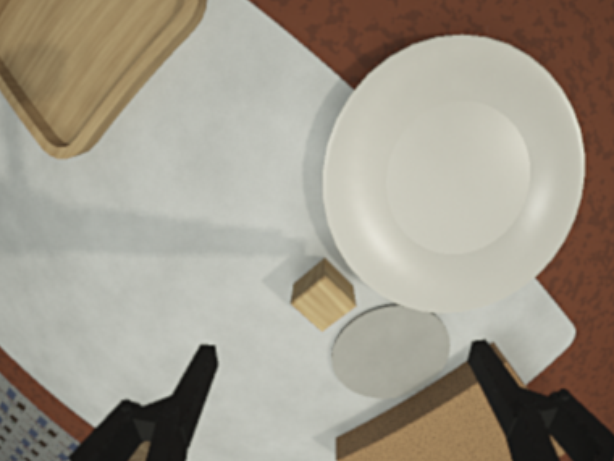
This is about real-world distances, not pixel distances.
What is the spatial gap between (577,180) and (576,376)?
201 millimetres

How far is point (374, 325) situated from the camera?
0.249 m

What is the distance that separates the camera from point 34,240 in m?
0.245

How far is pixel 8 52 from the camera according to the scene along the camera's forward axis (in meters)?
0.193

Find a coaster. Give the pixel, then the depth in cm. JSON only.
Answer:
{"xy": [390, 351], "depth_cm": 25.6}

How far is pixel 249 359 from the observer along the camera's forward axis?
0.269 m

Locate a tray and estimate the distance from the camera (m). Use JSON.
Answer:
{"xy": [86, 20], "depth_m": 0.187}

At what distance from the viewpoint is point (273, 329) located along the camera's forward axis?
258mm

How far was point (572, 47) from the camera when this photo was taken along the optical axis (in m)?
0.184

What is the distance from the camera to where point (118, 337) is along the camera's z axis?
0.270 meters

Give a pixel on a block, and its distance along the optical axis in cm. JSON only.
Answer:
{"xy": [323, 295], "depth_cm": 21.5}

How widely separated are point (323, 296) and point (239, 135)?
0.345 ft

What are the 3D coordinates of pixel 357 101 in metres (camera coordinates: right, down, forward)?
(0.027, -0.068, 0.190)

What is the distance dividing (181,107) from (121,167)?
5.7cm

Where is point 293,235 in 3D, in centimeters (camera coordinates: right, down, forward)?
(-0.8, 0.3, 23.3)

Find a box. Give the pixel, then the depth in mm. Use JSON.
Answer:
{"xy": [435, 447], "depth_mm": 263}

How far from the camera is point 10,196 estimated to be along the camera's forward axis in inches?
9.21

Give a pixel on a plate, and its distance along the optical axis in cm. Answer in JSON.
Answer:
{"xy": [453, 173], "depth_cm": 21.1}

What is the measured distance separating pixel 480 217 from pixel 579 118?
0.328ft

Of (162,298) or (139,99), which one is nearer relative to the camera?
(139,99)
